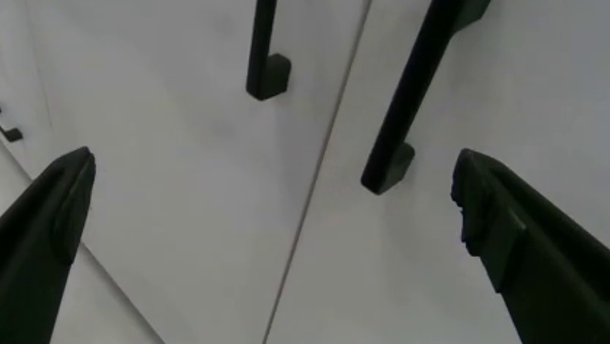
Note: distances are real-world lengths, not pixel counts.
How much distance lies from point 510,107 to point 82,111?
1.367ft

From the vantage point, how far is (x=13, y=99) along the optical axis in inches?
25.21

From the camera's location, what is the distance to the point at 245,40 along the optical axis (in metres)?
0.248

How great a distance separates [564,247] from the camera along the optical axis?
0.311 feet

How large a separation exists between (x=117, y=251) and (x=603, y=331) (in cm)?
57.5

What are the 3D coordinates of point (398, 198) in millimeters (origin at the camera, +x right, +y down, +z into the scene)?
(41, 12, 221)

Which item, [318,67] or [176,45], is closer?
[318,67]

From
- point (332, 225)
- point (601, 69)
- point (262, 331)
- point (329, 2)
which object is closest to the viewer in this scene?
point (601, 69)

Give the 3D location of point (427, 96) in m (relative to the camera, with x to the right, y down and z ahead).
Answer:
(0.046, -0.029, 0.189)

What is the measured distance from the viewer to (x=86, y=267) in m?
0.784

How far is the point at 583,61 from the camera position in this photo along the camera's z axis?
0.150 metres

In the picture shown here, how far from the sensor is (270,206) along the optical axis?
0.296 m

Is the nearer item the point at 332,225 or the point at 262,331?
the point at 332,225

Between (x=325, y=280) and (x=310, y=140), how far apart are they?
0.090m

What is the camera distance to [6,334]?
6.9 centimetres

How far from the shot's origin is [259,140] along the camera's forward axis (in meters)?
0.275

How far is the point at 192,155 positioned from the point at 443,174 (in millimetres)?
194

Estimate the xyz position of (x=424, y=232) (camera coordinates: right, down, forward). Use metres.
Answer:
(0.051, 0.027, 0.219)

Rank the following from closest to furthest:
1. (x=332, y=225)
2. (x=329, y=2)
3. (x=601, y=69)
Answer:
(x=601, y=69) < (x=329, y=2) < (x=332, y=225)

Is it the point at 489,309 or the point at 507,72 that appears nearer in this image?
the point at 507,72

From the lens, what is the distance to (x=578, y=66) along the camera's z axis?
0.495 ft

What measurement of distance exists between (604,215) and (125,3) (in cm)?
29.7

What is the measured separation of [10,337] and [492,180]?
0.331 ft
